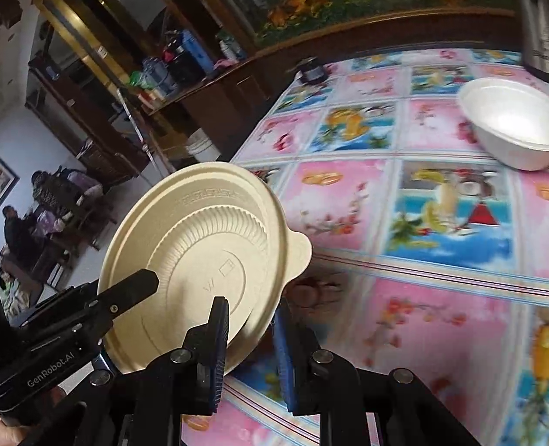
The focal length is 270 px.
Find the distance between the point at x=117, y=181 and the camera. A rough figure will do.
Roughly 3512 millimeters.
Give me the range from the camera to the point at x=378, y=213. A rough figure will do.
I'd estimate 257 millimeters.
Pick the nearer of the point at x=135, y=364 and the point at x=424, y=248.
The closer one is the point at x=135, y=364.
